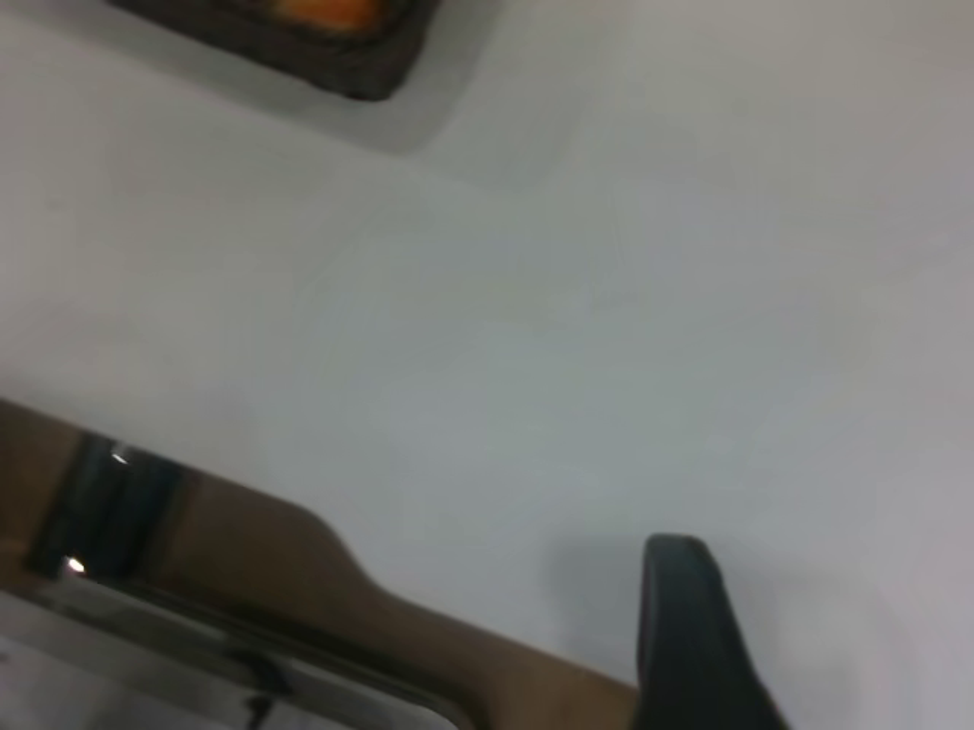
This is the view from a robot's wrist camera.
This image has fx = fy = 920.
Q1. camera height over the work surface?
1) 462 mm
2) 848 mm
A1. 1)

